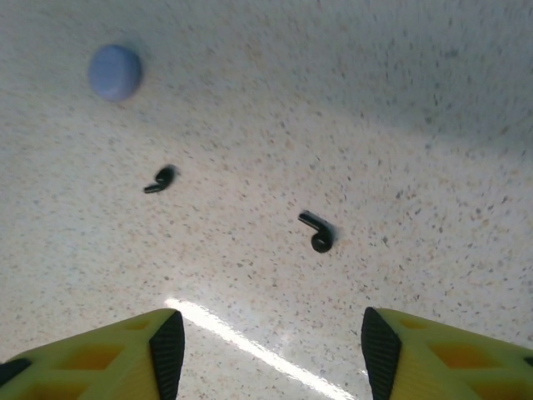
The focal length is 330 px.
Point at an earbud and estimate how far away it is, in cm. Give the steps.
Position in the image: (322, 239)
Edges: (308, 212), (327, 251)
Apparent size = √((327 − 308)² + (251 − 212)²) = 43 px
True size ≈ 3.1 cm
Distance from the camera = focal length × true size ÷ apparent size = 330 × 3.1 ÷ 43 = 23.8 cm
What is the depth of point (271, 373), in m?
0.247
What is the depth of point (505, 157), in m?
0.199
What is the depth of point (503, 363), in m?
0.060
